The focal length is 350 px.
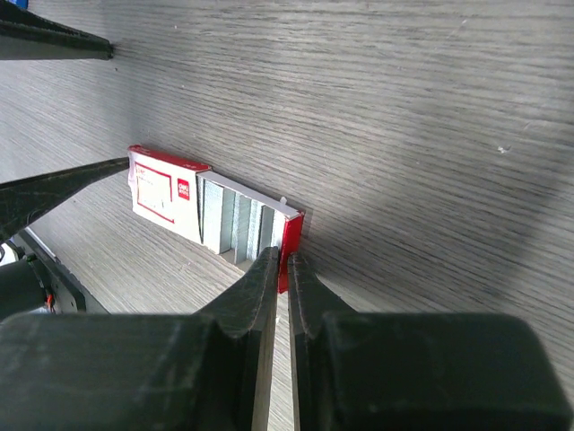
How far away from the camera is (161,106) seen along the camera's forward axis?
0.185 m

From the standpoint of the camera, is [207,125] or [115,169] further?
[115,169]

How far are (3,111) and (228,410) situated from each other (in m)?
0.454

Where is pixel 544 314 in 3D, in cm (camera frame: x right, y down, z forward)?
(7.1, 2.8, 9.6)

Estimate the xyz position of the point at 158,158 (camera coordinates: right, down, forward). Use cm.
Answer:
(-6.9, -3.0, 18.6)

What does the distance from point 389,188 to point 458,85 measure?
0.036 meters

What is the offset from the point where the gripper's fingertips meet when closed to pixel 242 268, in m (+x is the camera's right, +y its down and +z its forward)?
(-0.018, 0.006, 0.013)

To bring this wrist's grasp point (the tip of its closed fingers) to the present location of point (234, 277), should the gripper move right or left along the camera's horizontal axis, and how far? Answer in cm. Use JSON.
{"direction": "left", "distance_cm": 2.6}

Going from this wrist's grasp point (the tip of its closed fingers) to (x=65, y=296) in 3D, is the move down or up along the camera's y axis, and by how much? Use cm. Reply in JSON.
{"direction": "down", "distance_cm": 7.2}

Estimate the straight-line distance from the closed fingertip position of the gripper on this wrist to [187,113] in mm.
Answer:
85

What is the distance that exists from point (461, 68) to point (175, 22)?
12.9 cm

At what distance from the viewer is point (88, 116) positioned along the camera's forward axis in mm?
245

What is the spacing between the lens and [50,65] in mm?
262

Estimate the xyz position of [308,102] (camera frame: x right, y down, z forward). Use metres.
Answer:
(0.007, -0.040, 0.126)

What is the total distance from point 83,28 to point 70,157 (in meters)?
0.112

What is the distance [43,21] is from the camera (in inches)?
6.38

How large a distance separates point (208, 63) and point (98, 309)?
0.295 meters

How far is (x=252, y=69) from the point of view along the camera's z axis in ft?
0.455

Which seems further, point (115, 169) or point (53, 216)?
point (53, 216)

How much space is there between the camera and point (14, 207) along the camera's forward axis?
0.143 meters

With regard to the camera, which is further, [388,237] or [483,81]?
[388,237]

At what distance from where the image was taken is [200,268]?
8.04 inches

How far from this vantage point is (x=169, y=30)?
0.539 feet

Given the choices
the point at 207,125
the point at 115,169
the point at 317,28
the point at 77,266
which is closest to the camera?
the point at 317,28

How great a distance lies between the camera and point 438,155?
0.103 metres

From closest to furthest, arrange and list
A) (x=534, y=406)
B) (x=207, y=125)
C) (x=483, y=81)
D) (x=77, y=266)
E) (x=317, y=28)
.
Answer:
(x=534, y=406), (x=483, y=81), (x=317, y=28), (x=207, y=125), (x=77, y=266)

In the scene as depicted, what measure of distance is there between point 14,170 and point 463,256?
1.586 ft
